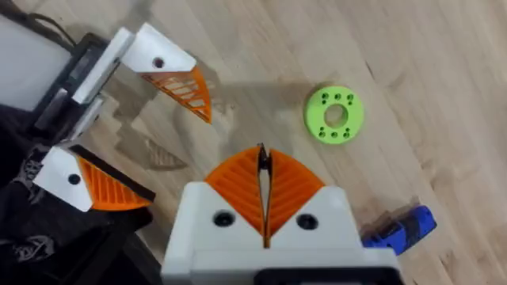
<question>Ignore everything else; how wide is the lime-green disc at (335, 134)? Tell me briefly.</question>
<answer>The real-world width of the lime-green disc at (335, 134) is close to 9.3 cm.</answer>
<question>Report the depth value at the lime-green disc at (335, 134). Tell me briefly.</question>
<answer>In camera coordinates, the lime-green disc at (335, 134) has a depth of 45.6 cm.</answer>
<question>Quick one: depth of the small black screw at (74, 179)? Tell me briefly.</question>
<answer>The depth of the small black screw at (74, 179) is 25.9 cm.</answer>
